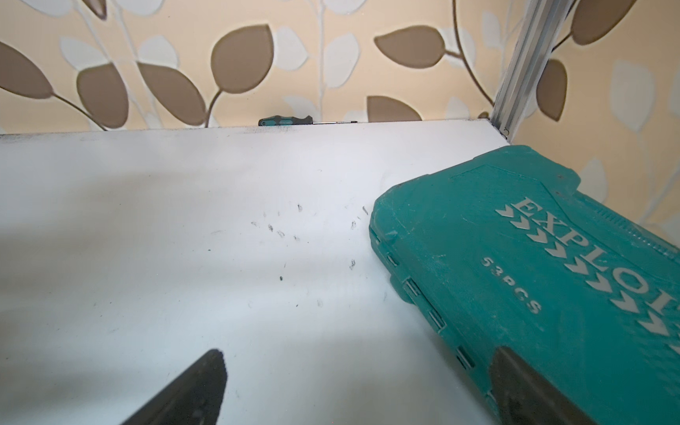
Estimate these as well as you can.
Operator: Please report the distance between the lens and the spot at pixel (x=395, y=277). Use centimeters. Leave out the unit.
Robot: 20.5
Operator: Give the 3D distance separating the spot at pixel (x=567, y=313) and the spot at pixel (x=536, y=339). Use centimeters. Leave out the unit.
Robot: 2.8
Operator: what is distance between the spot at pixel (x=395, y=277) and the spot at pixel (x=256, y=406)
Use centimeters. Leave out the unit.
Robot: 12.2
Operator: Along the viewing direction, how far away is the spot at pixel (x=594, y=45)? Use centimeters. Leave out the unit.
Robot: 29.7
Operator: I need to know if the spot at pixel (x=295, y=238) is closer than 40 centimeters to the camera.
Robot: Yes
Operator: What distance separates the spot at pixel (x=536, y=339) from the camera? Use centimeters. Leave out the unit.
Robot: 13.4
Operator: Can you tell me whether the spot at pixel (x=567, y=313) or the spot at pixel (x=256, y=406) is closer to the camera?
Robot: spot at pixel (x=567, y=313)
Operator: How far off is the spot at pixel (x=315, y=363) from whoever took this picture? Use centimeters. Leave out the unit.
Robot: 18.1
